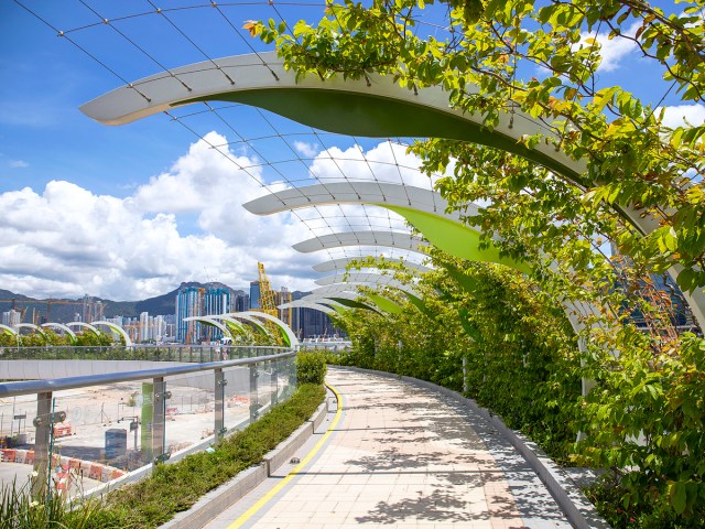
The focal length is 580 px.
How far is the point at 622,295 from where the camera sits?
20.3 ft

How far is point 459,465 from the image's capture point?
29.2ft

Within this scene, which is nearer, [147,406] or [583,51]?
[583,51]

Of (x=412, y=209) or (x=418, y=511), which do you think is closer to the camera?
(x=418, y=511)

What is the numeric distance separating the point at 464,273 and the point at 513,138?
740 cm

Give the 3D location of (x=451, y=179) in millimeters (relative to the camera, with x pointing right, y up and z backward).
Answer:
(1180, 1022, -6953)

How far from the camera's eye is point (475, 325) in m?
13.3

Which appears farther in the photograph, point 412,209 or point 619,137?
point 412,209

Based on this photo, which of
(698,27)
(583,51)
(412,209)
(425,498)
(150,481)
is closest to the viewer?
(698,27)

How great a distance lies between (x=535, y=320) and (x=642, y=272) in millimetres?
3852

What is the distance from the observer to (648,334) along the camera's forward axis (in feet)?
18.2

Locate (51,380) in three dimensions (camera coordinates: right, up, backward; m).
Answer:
(-2.35, -0.91, -4.53)

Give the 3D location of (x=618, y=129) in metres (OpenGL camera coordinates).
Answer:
(1.51, 0.77, -3.30)

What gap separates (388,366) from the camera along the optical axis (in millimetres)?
28859

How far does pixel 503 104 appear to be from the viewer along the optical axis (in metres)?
5.30

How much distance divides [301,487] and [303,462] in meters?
1.51

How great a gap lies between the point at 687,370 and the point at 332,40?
3818 millimetres

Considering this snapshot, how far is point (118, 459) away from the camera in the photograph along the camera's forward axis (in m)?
5.51

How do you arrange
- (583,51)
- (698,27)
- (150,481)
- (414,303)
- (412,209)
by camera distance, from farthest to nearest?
(414,303), (412,209), (150,481), (583,51), (698,27)

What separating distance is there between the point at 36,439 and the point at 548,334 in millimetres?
7226

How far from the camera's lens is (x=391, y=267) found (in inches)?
795

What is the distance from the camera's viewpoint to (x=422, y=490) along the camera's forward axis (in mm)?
7512

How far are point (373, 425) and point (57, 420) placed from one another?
8.98 meters
